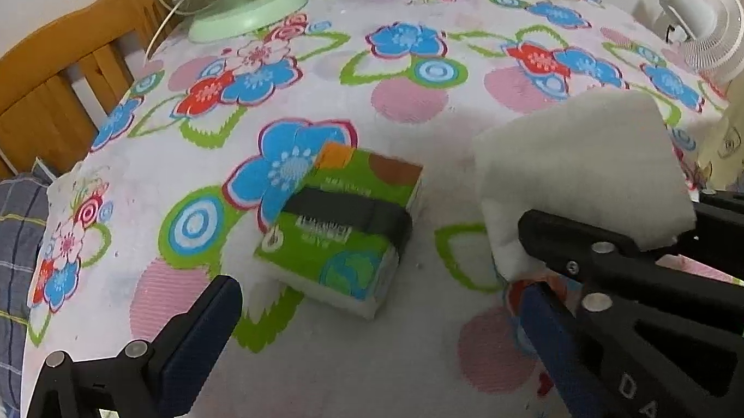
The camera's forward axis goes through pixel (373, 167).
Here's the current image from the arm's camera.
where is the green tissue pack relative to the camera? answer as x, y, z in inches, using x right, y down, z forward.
(-0.6, 0.9, 5.2)

